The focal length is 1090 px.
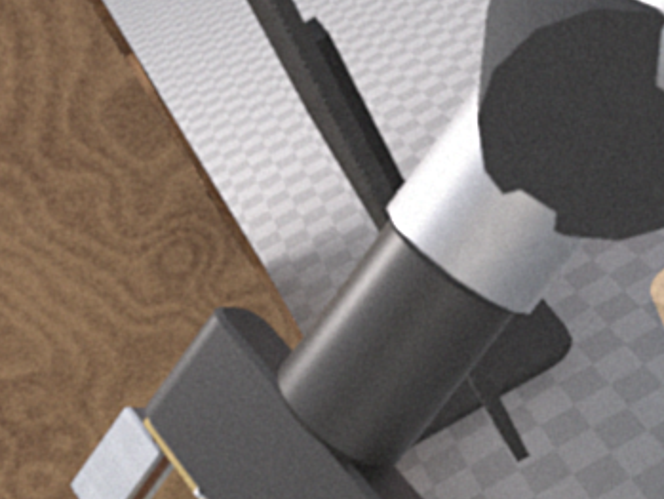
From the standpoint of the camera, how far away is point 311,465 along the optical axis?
1.095 feet

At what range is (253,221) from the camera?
1.236 metres

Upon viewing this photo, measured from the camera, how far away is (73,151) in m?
0.591

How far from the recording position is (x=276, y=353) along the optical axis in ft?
1.194

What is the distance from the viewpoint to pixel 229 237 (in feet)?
2.085

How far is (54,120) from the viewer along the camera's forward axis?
58.2cm

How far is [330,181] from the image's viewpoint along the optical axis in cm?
122.9
